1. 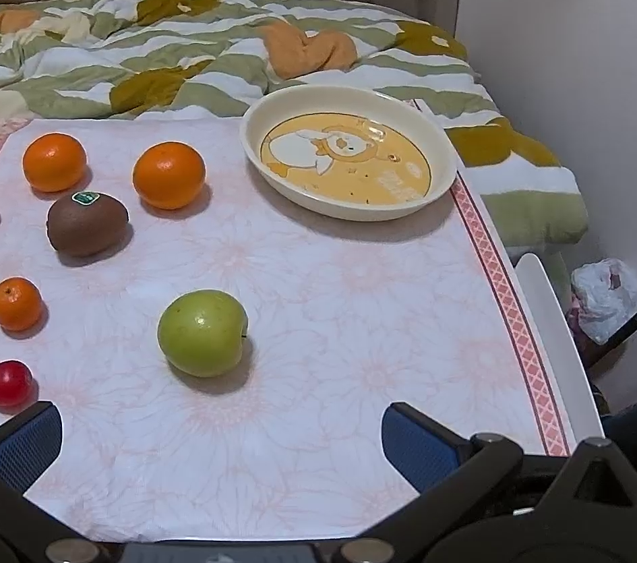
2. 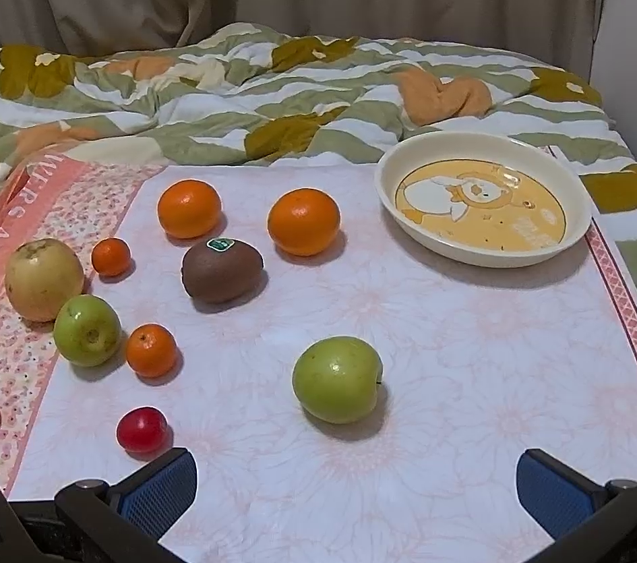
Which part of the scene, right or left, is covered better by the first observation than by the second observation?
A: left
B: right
B
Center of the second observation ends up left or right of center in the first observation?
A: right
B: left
B
